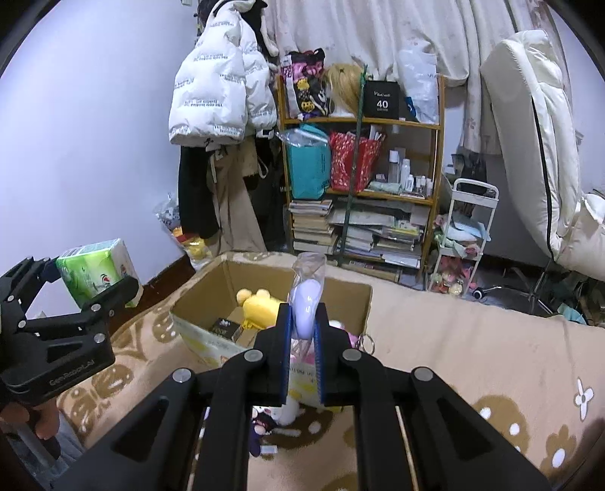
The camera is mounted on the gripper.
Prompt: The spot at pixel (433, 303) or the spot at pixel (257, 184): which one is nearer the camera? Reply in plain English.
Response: Closer: the spot at pixel (433, 303)

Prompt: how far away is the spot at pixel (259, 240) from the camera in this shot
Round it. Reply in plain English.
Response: Its depth is about 118 cm.

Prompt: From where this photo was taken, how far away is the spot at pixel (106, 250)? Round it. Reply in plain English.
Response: The spot at pixel (106, 250) sits about 12 cm away.

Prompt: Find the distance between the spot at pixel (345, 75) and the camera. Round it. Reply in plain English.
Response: Somewhere near 76 cm.

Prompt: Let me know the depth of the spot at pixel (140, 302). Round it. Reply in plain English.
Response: The camera is 104 cm from the spot at pixel (140, 302).

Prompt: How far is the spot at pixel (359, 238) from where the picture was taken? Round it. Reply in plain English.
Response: That's 110 cm.

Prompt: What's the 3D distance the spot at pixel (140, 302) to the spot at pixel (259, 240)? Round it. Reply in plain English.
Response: roughly 76 cm

